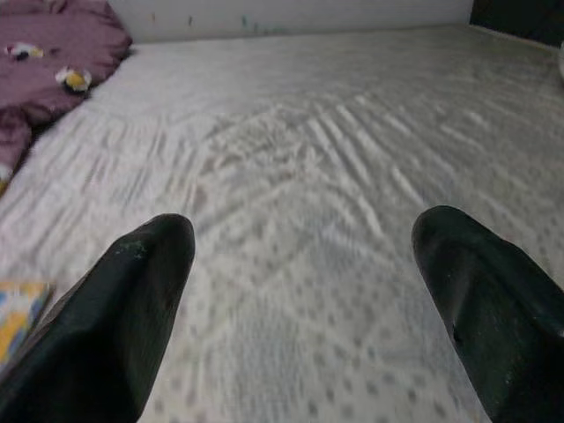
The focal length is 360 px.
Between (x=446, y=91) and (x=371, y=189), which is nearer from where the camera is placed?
(x=371, y=189)

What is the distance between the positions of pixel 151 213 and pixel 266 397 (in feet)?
0.84

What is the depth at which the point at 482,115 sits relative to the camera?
0.63m

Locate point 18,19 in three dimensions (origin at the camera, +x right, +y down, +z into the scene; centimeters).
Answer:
(-76.4, -55.5, 102.8)

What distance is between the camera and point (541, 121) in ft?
1.97

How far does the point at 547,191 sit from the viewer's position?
0.42 metres

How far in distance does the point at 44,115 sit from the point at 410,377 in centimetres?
69.8

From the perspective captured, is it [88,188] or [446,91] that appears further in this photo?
[446,91]

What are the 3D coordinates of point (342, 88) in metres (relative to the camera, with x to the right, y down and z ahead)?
(0.123, -0.263, 0.757)

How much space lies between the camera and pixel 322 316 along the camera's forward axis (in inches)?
11.43

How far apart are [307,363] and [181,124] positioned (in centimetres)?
49.5

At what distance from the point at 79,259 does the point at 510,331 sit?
38.5 centimetres

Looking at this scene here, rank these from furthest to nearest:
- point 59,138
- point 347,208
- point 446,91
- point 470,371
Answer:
point 446,91, point 59,138, point 347,208, point 470,371

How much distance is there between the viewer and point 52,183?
0.48m

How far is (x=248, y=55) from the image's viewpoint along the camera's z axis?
101.6 cm

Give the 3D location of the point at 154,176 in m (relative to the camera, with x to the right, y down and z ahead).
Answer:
(-0.176, -0.049, 0.487)

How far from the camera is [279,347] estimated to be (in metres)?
0.27

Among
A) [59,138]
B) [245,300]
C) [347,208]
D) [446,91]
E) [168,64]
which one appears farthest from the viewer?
[168,64]

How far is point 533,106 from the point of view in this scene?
65.6 cm

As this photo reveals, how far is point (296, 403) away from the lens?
9.31 inches

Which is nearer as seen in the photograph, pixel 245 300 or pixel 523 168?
pixel 245 300

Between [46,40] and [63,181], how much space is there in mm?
742

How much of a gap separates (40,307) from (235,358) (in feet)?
0.60
